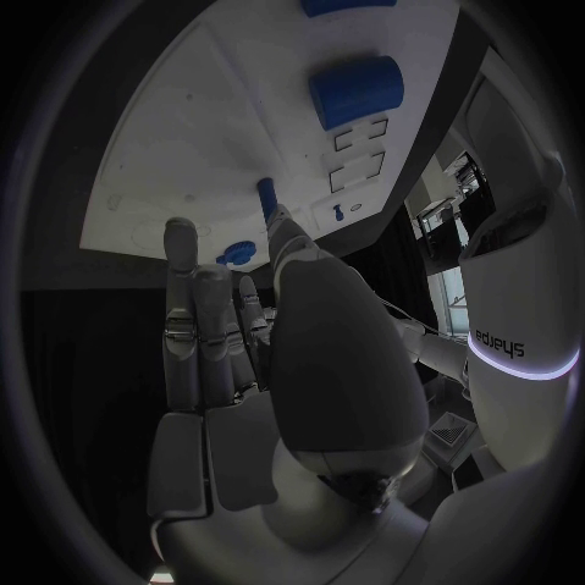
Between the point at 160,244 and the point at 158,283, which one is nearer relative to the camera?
the point at 160,244

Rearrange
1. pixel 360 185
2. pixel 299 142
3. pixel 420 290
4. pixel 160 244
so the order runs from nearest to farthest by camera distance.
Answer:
pixel 299 142 → pixel 160 244 → pixel 360 185 → pixel 420 290

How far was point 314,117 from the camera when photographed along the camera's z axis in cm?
10.8

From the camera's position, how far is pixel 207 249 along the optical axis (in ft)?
0.778

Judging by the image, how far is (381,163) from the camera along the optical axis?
5.98 inches

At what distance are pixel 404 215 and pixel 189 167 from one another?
1.667 m

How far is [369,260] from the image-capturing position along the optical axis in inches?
53.59

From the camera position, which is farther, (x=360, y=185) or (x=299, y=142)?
(x=360, y=185)

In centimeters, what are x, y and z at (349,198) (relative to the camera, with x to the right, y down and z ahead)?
(9.4, -12.2, 24.2)

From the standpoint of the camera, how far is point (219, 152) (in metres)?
0.095

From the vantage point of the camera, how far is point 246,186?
14.0 cm

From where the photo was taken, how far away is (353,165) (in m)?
0.151

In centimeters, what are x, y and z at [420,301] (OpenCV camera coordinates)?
(115.4, 6.1, 122.1)

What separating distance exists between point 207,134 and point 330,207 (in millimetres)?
208

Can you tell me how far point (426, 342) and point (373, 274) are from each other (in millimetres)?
995

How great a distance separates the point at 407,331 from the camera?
18.64 inches

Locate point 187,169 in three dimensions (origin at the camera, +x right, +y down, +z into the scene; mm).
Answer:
(-78, -74, 94)

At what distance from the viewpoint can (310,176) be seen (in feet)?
0.586

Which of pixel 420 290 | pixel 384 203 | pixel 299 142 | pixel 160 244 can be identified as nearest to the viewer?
pixel 299 142

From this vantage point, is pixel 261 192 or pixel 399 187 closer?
pixel 261 192

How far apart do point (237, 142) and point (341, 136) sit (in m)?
0.090

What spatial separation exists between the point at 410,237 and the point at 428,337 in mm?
1141

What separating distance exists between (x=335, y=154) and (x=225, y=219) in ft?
0.444
